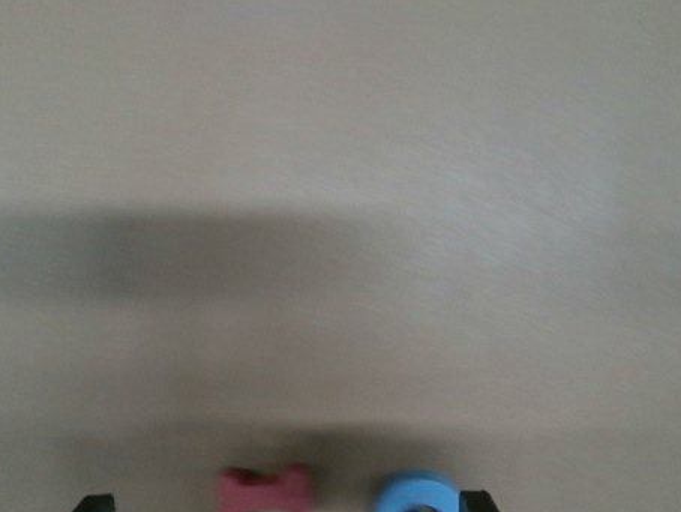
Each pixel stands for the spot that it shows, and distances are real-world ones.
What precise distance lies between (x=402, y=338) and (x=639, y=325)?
85 millimetres

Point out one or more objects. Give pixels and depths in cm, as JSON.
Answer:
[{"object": "dark red letter", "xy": [266, 491], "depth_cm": 19.8}]

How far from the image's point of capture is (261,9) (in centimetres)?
20.3

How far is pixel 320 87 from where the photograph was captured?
0.20 metres

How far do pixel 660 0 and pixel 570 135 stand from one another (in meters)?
0.06

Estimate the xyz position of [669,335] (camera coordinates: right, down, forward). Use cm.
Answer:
(11.8, 2.9, 20.8)

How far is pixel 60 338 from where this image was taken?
0.20 metres

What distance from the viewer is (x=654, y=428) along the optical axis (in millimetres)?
208

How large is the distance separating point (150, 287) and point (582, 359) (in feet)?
0.51

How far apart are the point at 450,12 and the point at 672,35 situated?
0.253 feet

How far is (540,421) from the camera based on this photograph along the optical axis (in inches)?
8.17

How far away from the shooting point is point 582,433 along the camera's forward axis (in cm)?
20.8

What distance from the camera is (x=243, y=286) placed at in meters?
0.20

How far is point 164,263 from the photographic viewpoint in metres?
0.20

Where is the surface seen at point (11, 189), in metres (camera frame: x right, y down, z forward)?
(-0.117, -0.023, 0.203)
